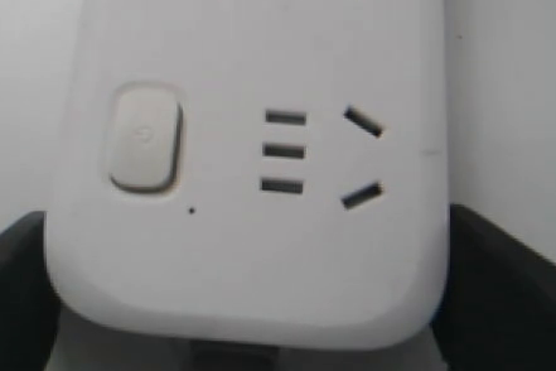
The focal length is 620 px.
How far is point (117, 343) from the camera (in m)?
0.122
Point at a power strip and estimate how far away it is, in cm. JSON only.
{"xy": [251, 178], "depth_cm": 9.9}
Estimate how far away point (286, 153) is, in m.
0.102
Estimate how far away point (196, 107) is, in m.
0.102
